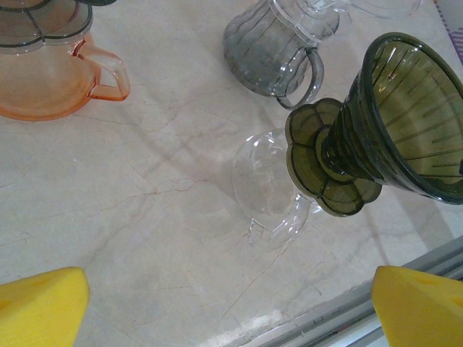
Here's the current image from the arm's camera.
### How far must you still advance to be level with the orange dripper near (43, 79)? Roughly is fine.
The forward offset of the orange dripper near (43, 79) from the gripper's fingertips along the gripper's axis is 0.17 m.

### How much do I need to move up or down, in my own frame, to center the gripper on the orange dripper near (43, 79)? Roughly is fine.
According to the wrist camera, the orange dripper near (43, 79) sits relative to the claw's center line at 0.04 m up.

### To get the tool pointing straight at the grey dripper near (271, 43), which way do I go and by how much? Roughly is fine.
Pointing the fingers straight at the grey dripper near (271, 43) calls for a shift of 0.04 m to the right and 0.07 m up.

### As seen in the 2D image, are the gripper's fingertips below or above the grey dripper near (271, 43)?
In the 2D image, the gripper's fingertips are below the grey dripper near (271, 43).

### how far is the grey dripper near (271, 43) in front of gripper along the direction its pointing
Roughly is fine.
Counting only the direction the gripper points, the grey dripper near (271, 43) is ahead of the jaw tips by 0.24 m.

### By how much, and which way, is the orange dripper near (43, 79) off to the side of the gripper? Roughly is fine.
Measured sideways from the fingers, the position of the orange dripper near (43, 79) is 0.15 m to the left.

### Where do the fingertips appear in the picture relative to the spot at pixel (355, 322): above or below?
In the picture, the fingertips are above the spot at pixel (355, 322).

